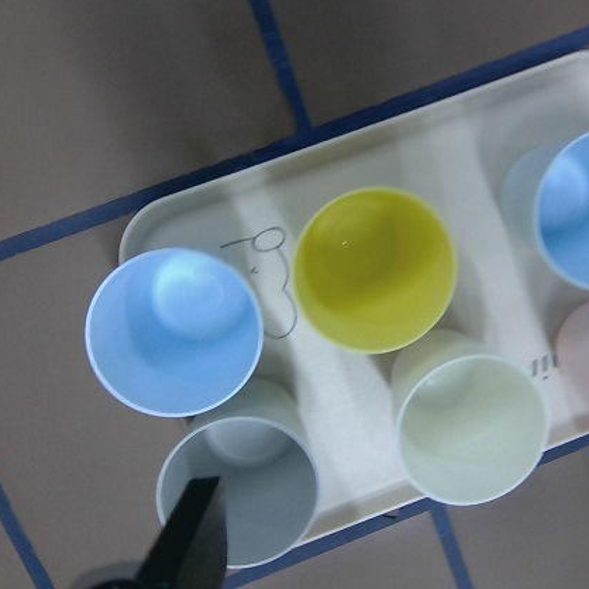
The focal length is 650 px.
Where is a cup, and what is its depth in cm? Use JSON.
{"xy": [175, 331], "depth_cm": 36.6}
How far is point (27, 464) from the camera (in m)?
0.374
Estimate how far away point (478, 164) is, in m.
0.374
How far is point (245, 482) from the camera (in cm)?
36.9
